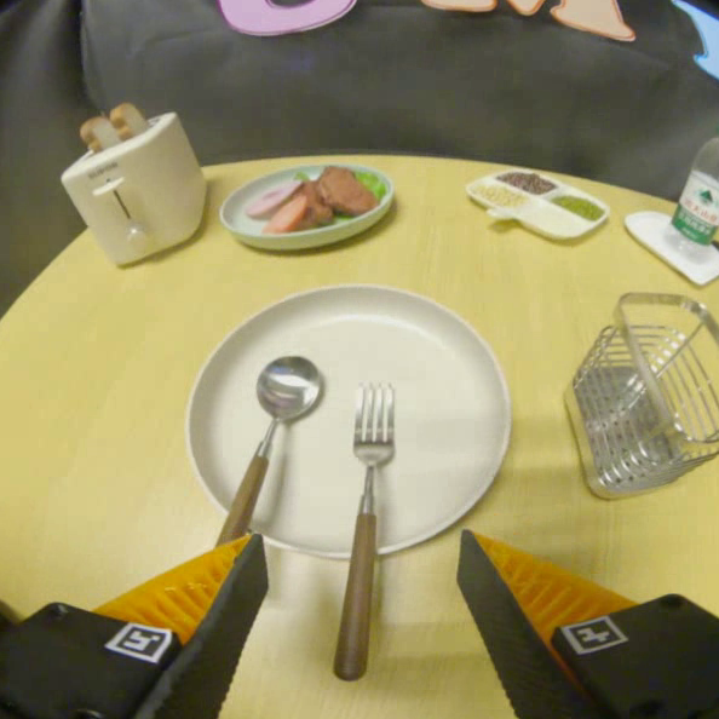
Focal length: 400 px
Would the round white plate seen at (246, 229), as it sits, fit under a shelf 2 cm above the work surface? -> nope
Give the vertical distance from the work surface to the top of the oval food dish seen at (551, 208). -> approximately 1.9 cm
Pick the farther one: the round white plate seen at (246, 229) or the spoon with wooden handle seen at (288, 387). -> the round white plate
